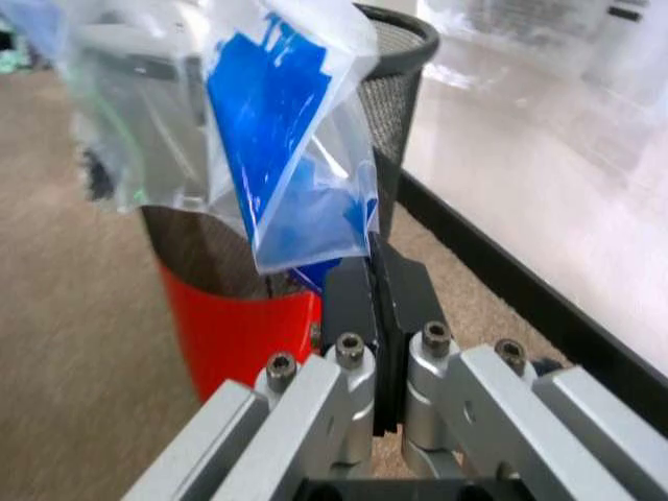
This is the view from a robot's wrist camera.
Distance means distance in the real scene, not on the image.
Compute the norm of the vector from point column 612, row 196 to point column 579, row 137.
Answer: 0.059 metres.
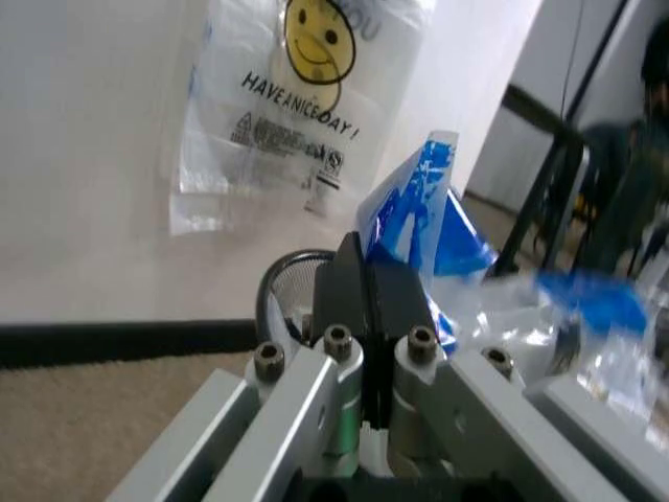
Compute the norm of the vector from point column 439, row 110 to point column 241, row 276.
Answer: 0.447 metres.
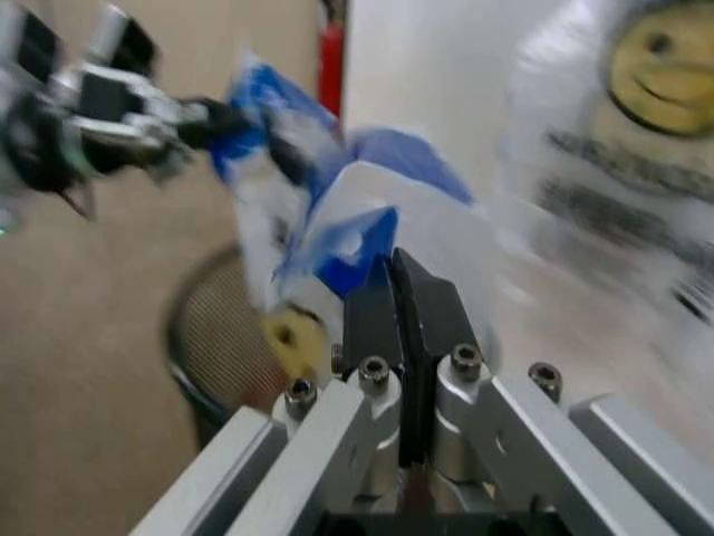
Compute the norm of the vector from point column 153, row 209 to point column 613, row 354.
Answer: 1.131 metres.
